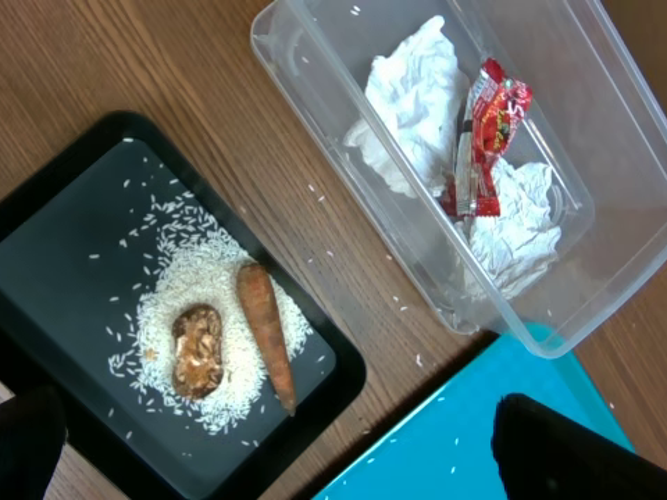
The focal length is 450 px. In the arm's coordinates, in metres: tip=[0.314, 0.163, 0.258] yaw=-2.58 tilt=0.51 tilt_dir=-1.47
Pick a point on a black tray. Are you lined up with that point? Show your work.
Black tray: pixel (15, 290)
Where the gripper would land: (198, 293)
Error right in the picture ~ -0.128 m
Error up in the picture ~ 0.003 m
Picture right, in the arm's axes = (cos(yaw), sin(yaw)) = (cos(-2.58), sin(-2.58)) = (-0.846, -0.533)
Picture up, in the arm's axes = (-sin(yaw), cos(yaw)) = (0.533, -0.846)
Move = error right * picture right + error up * picture up = -0.128 * (-0.846, -0.533) + 0.003 * (0.533, -0.846) = (0.110, 0.066) m
Target = tip + move = (0.314, 0.163) + (0.110, 0.066) = (0.424, 0.229) m
Distance to move = sqrt(0.110**2 + 0.066**2) = 0.128 m
Lined up (within 0.02 m)? 0.128 >= 0.02, so no
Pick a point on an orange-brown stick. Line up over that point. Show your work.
Orange-brown stick: pixel (253, 278)
Where the gripper would land: (198, 293)
Error right in the picture ~ 0.038 m
Error up in the picture ~ 0.013 m
Picture right, in the arm's axes = (cos(yaw), sin(yaw)) = (cos(-2.58), sin(-2.58)) = (-0.846, -0.533)
Picture up, in the arm's axes = (-sin(yaw), cos(yaw)) = (0.533, -0.846)
Move = error right * picture right + error up * picture up = 0.038 * (-0.846, -0.533) + 0.013 * (0.533, -0.846) = (-0.025, -0.031) m
Target = tip + move = (0.314, 0.163) + (-0.025, -0.031) = (0.289, 0.132) m
Distance to move = sqrt((-0.025)**2 + (-0.031)**2) = 0.040 m
Lined up before the move (within 0.02 m)? 0.040 >= 0.02, so no
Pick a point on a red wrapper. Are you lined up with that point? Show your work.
Red wrapper: pixel (499, 96)
Where the gripper would land: (198, 293)
Error right in the picture ~ 0.240 m
Error up in the picture ~ 0.162 m
Picture right, in the arm's axes = (cos(yaw), sin(yaw)) = (cos(-2.58), sin(-2.58)) = (-0.846, -0.533)
Picture up, in the arm's axes = (-sin(yaw), cos(yaw)) = (0.533, -0.846)
Move = error right * picture right + error up * picture up = 0.240 * (-0.846, -0.533) + 0.162 * (0.533, -0.846) = (-0.117, -0.265) m
Target = tip + move = (0.314, 0.163) + (-0.117, -0.265) = (0.197, -0.102) m
Distance to move = sqrt((-0.117)**2 + (-0.265)**2) = 0.290 m
Lined up (within 0.02 m)? 0.290 >= 0.02, so no
